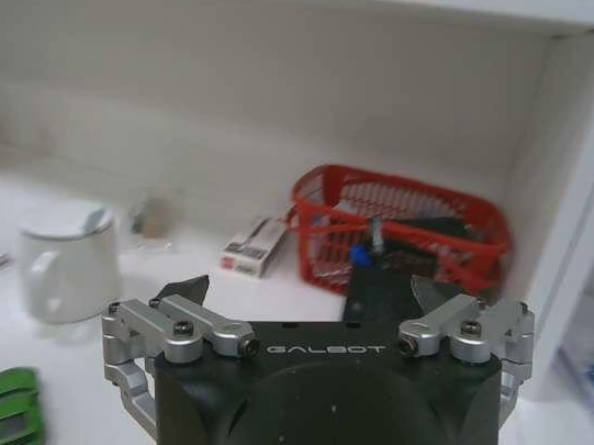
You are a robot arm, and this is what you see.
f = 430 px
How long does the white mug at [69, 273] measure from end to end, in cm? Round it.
about 12 centimetres

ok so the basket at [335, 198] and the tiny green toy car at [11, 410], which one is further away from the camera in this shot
the basket

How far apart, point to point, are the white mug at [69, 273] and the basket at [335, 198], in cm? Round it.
about 36 centimetres

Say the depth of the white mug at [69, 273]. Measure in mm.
about 397 millimetres

